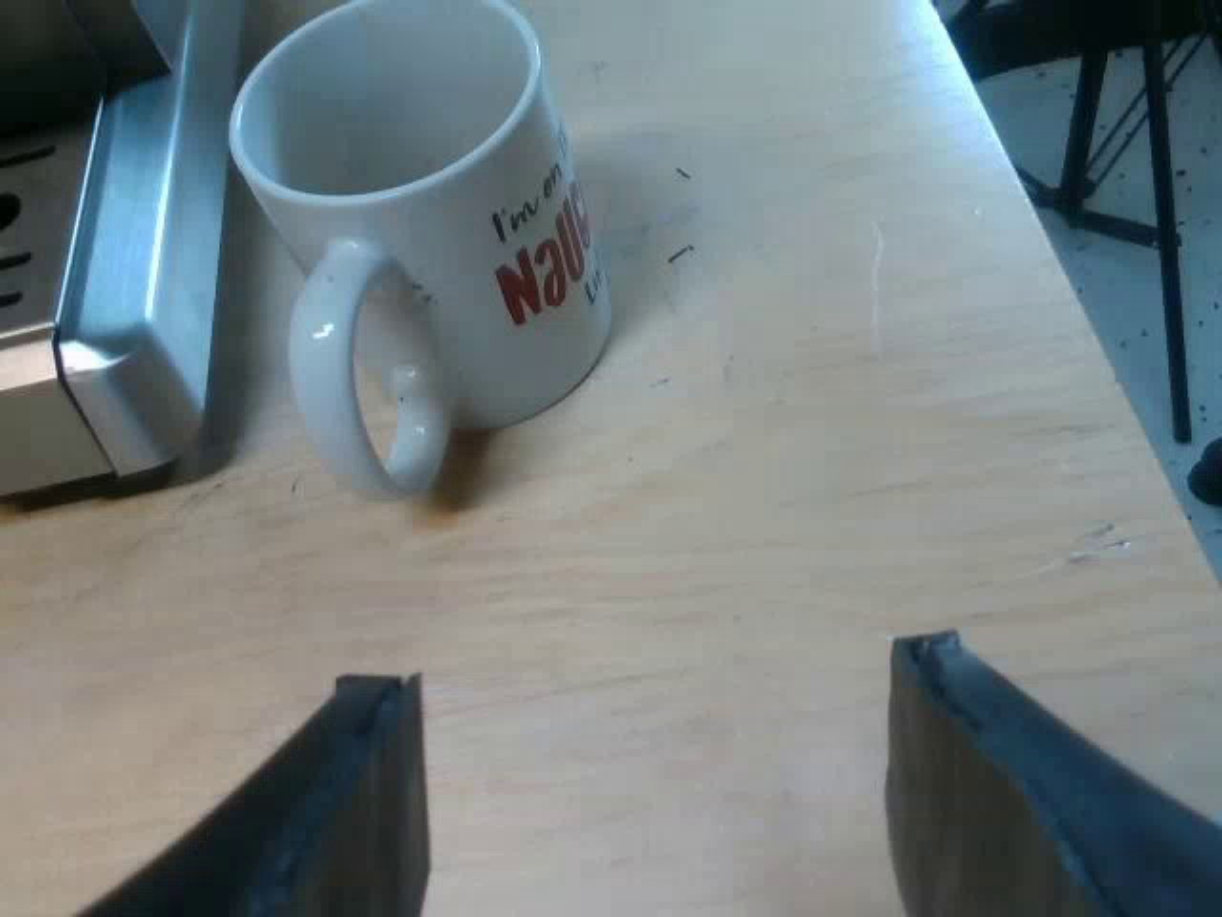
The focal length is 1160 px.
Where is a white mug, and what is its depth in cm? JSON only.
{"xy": [428, 230], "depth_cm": 28.4}
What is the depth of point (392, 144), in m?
0.346
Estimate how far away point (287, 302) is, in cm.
39.8
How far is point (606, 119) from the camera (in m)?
0.422
